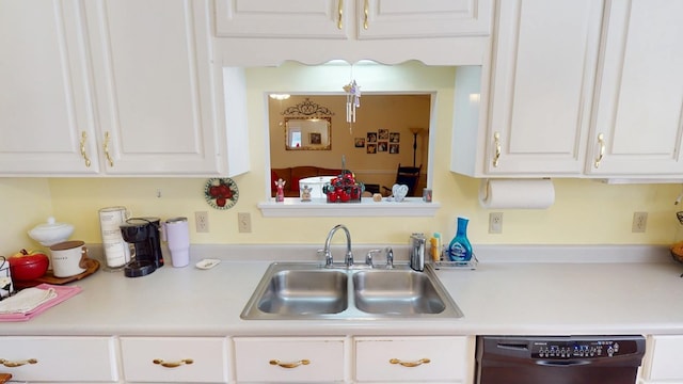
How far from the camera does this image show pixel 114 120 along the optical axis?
4.54ft

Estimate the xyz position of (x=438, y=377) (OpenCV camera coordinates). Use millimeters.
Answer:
(354, 680, 1243)

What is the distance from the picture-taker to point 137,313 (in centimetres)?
127

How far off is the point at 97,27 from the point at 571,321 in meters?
2.10

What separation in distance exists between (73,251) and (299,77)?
1.32 meters

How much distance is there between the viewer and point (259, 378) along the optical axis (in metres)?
1.24

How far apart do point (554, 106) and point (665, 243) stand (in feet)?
3.78

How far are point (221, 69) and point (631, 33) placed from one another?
1.59 metres

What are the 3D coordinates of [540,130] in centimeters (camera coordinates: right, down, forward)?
(80, -25, 136)

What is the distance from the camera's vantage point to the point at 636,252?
5.81 ft

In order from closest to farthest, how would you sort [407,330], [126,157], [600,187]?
[407,330] < [126,157] < [600,187]

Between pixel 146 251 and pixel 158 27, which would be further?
pixel 146 251

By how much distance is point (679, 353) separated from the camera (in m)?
1.23

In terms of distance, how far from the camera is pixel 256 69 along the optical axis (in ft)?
5.48

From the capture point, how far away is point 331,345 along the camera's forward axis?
122cm

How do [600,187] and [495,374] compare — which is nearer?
[495,374]

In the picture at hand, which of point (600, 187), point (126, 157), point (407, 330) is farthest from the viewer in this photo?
point (600, 187)

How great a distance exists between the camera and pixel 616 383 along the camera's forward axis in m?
1.23

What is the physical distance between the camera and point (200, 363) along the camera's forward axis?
1.23 metres

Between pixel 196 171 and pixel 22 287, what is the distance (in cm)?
92

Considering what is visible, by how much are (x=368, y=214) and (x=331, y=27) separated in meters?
0.91

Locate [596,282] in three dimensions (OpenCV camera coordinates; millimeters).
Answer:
(1162, 412, 1546)

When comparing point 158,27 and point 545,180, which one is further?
point 545,180
